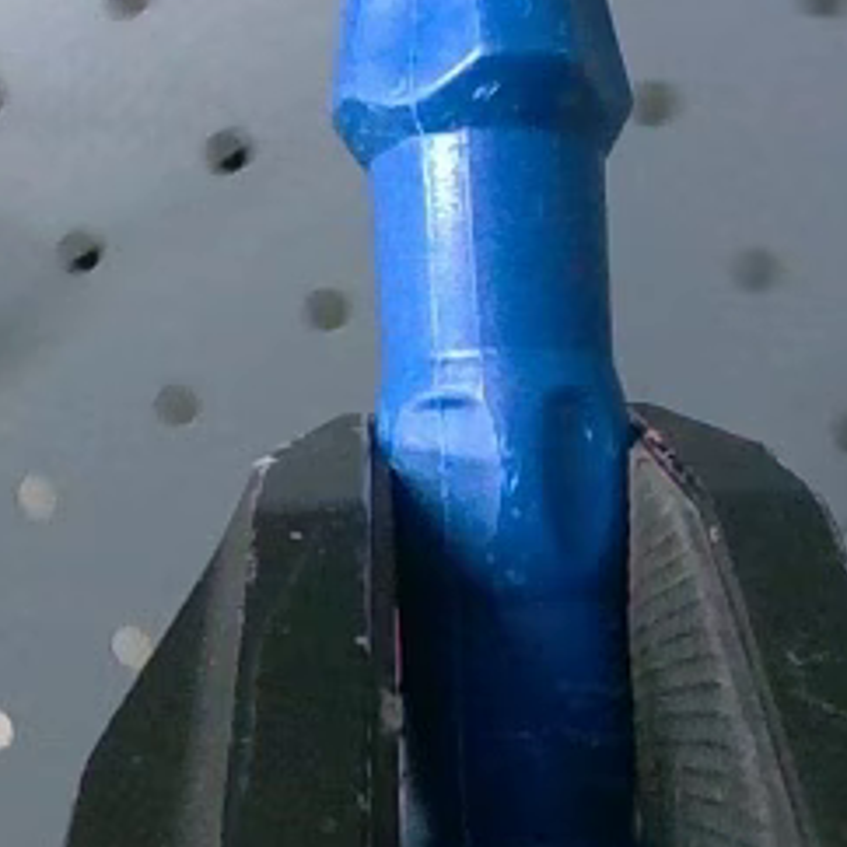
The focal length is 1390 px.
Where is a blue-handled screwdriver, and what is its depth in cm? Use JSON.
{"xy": [477, 334], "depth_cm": 9.3}
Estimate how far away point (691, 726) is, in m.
0.07
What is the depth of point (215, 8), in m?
0.21
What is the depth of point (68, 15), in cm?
21.5
